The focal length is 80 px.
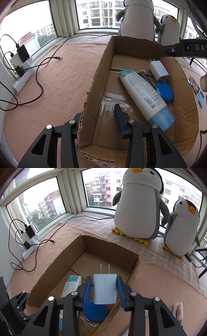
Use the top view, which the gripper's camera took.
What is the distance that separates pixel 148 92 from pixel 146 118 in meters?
0.04

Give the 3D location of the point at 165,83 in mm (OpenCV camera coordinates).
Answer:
(142, -5, 136)

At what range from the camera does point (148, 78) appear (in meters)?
0.15

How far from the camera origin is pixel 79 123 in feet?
0.21

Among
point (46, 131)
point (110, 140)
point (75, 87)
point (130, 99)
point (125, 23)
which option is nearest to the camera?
point (46, 131)

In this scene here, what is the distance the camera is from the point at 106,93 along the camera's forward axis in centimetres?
15.0

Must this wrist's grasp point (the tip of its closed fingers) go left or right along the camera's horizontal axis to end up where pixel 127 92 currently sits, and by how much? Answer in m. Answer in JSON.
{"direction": "right", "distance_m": 0.048}

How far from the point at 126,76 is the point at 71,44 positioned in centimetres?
31.4

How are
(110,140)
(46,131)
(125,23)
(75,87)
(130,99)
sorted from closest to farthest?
(46,131) → (110,140) → (130,99) → (75,87) → (125,23)

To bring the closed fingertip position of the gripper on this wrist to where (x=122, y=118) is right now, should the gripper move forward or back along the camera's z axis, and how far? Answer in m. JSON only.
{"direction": "back", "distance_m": 0.047}

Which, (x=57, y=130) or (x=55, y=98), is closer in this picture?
(x=57, y=130)

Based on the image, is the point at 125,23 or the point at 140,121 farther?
the point at 125,23

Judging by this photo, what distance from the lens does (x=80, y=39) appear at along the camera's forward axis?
363 millimetres

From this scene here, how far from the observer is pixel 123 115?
90 mm

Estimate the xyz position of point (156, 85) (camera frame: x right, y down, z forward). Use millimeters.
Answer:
(112, -1, 138)

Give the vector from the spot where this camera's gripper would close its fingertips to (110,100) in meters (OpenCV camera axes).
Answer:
(0.015, -0.009, 0.008)

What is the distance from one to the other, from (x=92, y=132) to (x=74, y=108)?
2.41 inches

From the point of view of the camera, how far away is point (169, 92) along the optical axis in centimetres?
12.1

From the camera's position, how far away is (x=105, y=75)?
14.6cm

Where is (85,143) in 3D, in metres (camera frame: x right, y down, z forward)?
(-0.018, 0.063, 0.070)

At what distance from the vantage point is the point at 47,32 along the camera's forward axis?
0.30 metres

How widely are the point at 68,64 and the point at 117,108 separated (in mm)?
193

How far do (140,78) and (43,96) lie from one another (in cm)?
21.9

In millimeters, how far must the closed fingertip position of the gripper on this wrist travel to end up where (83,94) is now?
49

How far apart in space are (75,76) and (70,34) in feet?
1.38

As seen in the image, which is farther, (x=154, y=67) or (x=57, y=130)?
(x=154, y=67)

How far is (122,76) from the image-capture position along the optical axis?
0.15m
